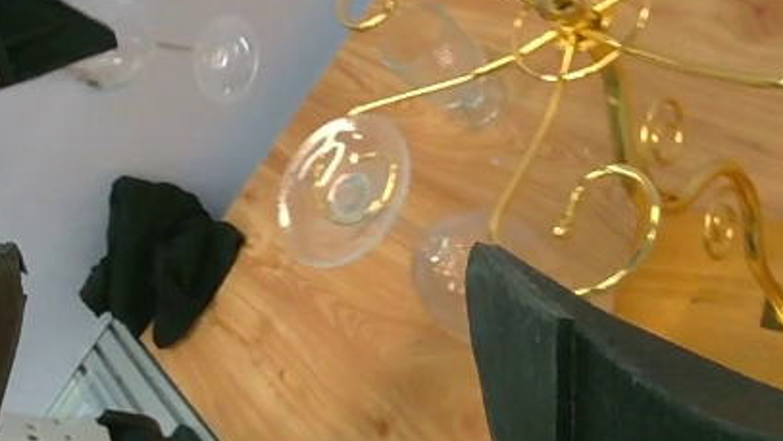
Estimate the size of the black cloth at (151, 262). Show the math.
Real size ≈ 16.0 cm
Edge pixels: (120, 320), (190, 193)
Size in the image = √((190 - 120)² + (320 - 193)²) = 145 px
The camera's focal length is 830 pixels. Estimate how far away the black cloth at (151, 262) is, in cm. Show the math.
Distance from the camera = focal length × real size / size in the image = 830 × 16.0 / 145 = 91.6 cm
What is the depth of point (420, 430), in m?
0.646
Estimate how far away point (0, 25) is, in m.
0.442
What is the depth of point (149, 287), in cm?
90.2
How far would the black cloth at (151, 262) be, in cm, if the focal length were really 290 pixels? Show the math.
Distance from the camera = focal length × real size / size in the image = 290 × 16.0 / 145 = 32.0 cm
